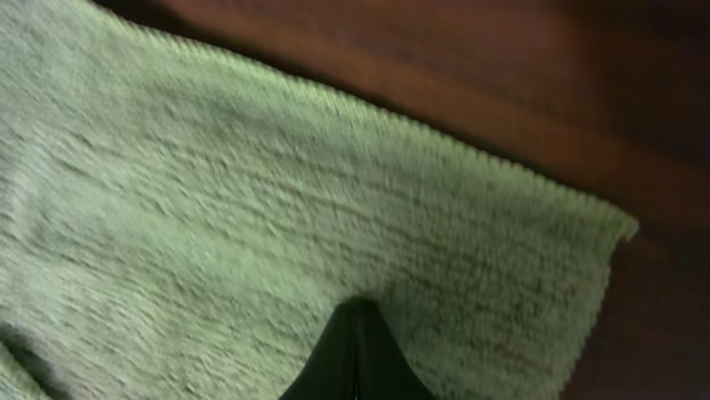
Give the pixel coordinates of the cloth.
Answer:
x=277, y=190
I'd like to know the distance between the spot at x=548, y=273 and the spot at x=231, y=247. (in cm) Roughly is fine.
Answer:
9
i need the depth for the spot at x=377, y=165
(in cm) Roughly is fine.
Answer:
10
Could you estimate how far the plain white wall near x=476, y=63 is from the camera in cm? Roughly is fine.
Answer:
plain white wall not visible
